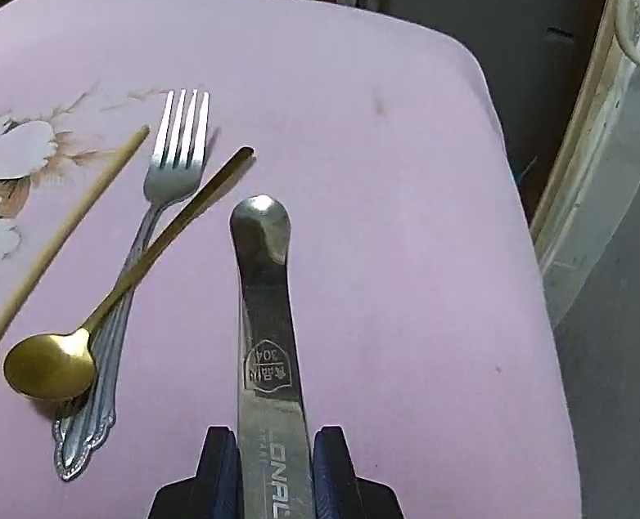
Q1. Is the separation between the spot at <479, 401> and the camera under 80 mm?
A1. no

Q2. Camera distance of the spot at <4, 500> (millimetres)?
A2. I'd estimate 108 mm.

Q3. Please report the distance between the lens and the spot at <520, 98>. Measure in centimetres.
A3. Roughly 109.0 cm from the viewpoint.

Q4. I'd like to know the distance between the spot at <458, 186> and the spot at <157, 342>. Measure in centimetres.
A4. Roughly 14.8 cm.

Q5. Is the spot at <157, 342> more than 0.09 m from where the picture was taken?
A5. yes

